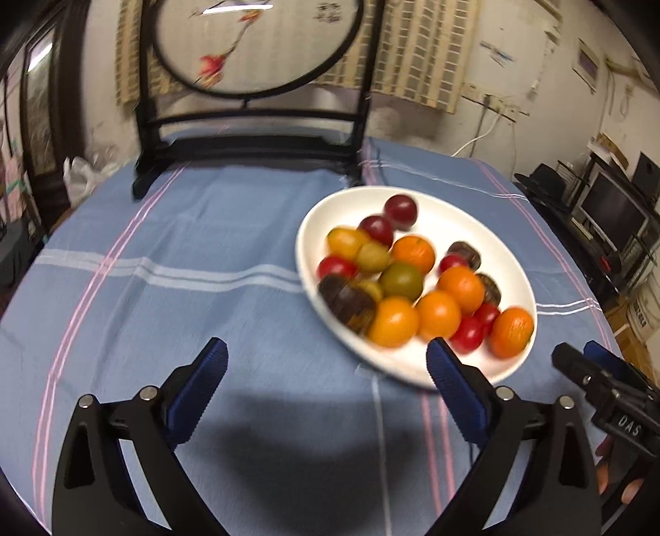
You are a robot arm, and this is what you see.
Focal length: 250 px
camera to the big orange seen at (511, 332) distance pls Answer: The camera is 15.4 centimetres from the big orange seen at (511, 332).
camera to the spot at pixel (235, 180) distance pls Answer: The camera is 34.2 centimetres from the spot at pixel (235, 180).
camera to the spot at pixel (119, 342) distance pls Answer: The camera is 15.3 centimetres from the spot at pixel (119, 342).
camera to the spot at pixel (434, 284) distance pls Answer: The camera is 23.9 centimetres from the spot at pixel (434, 284).
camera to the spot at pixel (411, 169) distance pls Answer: The camera is 45.4 centimetres from the spot at pixel (411, 169).
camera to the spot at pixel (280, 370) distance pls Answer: The camera is 16.7 centimetres from the spot at pixel (280, 370).
